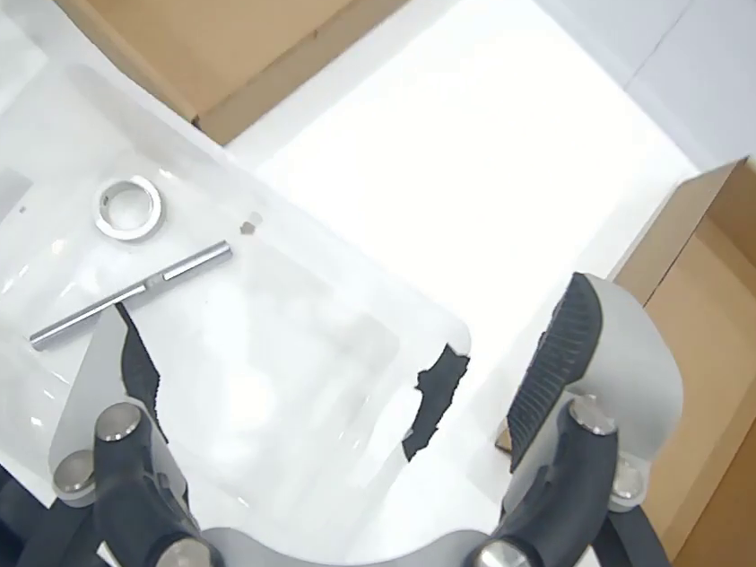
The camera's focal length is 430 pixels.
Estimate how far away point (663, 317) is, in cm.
38.7
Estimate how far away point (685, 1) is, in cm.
128.9
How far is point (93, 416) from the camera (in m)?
0.09
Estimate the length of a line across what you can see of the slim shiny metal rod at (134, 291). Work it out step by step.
Actual span: about 15.1 cm
Opposite edges: (29, 341), (230, 247)
Apparent span = sqrt((230 - 29)^2 + (341 - 247)^2) = 222 px
